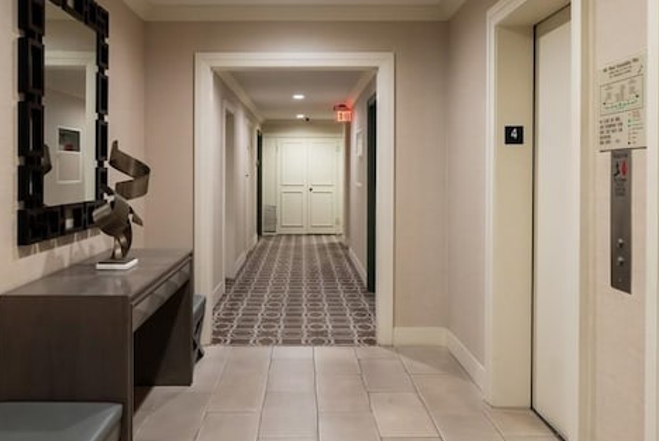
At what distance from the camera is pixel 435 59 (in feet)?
13.3

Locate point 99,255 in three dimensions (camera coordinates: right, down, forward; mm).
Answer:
(-1282, 195, 3032)

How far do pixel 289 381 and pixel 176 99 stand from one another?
217 centimetres

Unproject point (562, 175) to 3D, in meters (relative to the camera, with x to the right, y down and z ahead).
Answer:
(1.12, -0.22, 2.69)

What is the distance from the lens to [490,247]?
3.07m

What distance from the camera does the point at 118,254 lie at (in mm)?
2633

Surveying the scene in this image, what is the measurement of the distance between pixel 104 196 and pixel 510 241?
90.2 inches

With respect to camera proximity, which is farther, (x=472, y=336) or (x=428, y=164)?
(x=428, y=164)

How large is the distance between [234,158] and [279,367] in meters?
4.05

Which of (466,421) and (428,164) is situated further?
(428,164)

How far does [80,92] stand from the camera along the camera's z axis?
2735mm

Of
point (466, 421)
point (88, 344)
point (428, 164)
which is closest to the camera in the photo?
point (88, 344)

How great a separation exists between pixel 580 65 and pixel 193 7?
9.33ft

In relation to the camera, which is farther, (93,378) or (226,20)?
(226,20)

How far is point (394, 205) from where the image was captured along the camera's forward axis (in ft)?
13.5

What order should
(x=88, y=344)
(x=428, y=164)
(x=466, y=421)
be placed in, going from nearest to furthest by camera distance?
(x=88, y=344) < (x=466, y=421) < (x=428, y=164)

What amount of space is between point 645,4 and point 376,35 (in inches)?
99.5

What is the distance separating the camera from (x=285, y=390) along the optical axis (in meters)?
3.25

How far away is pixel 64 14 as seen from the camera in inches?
101

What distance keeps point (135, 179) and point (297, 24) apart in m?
1.93

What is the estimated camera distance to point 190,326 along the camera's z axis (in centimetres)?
327

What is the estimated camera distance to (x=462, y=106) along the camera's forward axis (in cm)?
366

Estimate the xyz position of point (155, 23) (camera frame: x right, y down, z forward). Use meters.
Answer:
(-1.28, -1.45, 3.98)
